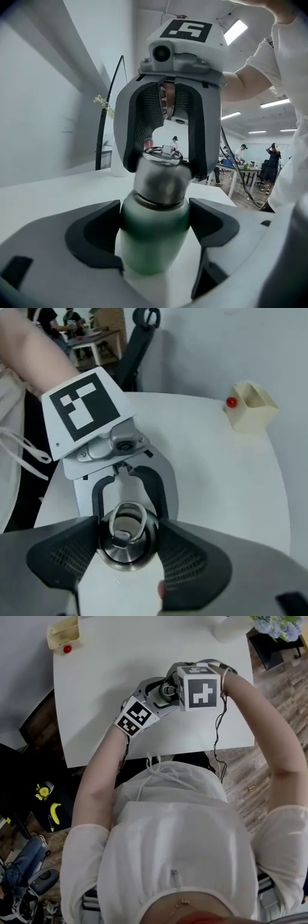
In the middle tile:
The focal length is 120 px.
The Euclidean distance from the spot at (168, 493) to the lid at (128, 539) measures 7.3 cm.
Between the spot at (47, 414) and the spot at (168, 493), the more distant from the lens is the spot at (168, 493).
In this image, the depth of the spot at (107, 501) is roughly 23.1 cm.
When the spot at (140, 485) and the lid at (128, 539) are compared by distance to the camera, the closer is the lid at (128, 539).
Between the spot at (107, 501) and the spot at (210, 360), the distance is 81.8 cm.
